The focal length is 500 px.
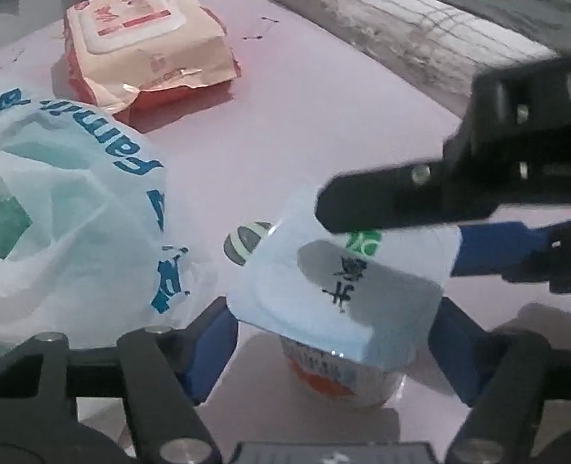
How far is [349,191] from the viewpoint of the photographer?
0.124 metres

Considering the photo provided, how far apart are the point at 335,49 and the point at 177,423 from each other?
33.5cm

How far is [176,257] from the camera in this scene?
18.6 cm

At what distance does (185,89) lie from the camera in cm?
32.6

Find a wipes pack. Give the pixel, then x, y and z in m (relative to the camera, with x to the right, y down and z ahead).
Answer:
(149, 43), at (-0.096, -0.127, 0.318)

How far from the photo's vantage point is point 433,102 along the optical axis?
0.301m

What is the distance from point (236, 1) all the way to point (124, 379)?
430 millimetres

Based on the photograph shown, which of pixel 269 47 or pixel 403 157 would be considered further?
pixel 269 47

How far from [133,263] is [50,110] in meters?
0.086

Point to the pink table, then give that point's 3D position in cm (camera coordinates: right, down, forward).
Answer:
(343, 110), at (3.6, -7.7, 30.8)

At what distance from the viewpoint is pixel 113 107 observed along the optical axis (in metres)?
0.299

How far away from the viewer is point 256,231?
9.78 inches

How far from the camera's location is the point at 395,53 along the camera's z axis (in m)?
0.334

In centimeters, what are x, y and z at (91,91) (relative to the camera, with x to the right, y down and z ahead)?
(-13.0, -8.9, 30.2)

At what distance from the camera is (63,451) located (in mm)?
61

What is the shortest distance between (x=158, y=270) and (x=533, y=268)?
12.4 cm

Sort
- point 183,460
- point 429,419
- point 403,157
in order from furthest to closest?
point 403,157 → point 429,419 → point 183,460

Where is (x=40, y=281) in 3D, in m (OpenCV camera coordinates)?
(-0.078, 0.017, 0.144)

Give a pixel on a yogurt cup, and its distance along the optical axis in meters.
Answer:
(339, 303), 0.124 meters
